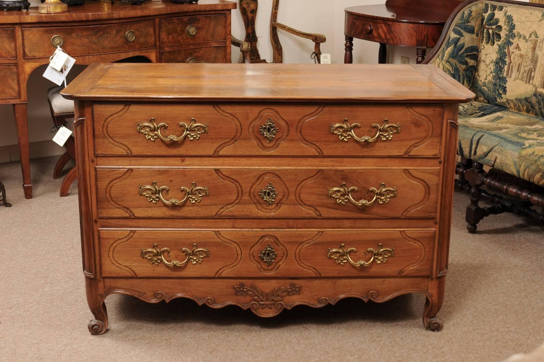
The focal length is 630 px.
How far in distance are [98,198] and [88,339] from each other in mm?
505

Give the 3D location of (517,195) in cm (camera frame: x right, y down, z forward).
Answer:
(105, 6, 268)

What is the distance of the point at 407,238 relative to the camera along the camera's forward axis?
6.63ft

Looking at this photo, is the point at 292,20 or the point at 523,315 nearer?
the point at 523,315

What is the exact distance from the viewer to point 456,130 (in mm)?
1938

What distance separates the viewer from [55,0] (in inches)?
127

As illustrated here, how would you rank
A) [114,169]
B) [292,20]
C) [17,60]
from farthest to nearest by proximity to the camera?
[292,20] → [17,60] → [114,169]

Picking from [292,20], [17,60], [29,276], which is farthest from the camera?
[292,20]

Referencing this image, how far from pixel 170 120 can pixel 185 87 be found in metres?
0.14

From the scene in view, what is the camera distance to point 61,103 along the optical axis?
10.7ft

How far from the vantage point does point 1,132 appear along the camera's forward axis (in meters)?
3.88

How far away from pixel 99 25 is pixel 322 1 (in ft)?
8.11

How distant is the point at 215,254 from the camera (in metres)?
2.03

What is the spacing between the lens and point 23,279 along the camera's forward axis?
2512 mm

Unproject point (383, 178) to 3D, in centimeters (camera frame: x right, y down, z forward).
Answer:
(35, -1, 197)

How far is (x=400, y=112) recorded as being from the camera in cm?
192

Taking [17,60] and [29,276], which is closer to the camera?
[29,276]

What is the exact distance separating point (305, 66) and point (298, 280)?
0.82m

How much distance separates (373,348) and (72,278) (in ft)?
4.08

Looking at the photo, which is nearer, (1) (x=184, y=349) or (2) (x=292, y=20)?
(1) (x=184, y=349)

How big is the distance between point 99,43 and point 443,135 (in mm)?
1995

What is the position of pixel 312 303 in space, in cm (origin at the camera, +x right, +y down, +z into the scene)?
(14, 41, 209)

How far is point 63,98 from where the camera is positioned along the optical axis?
3.26 meters
